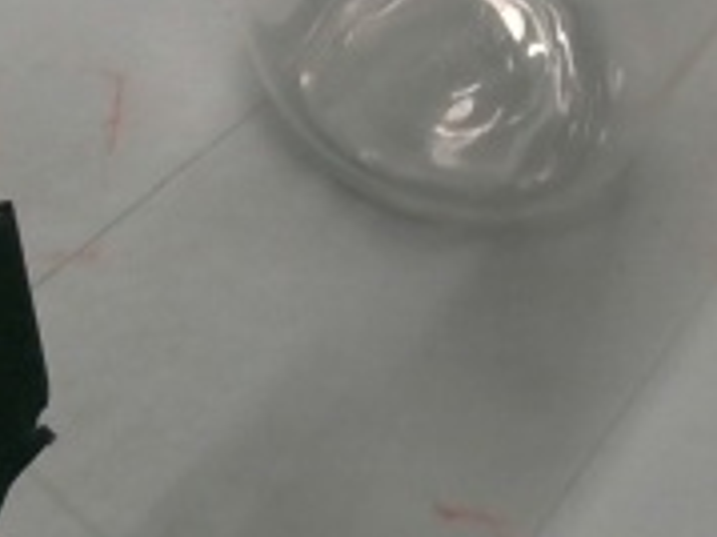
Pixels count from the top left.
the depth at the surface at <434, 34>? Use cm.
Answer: Maybe 19.3 centimeters.
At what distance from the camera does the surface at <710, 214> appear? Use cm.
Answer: Roughly 17.6 centimeters.
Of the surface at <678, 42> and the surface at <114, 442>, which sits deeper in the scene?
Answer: The surface at <678, 42> sits farther back.
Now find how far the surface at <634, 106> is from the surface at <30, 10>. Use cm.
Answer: Looks like 12.8 centimeters.
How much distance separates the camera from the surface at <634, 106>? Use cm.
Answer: Somewhere near 18.9 centimeters.
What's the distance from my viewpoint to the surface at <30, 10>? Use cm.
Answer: Approximately 18.3 centimeters.
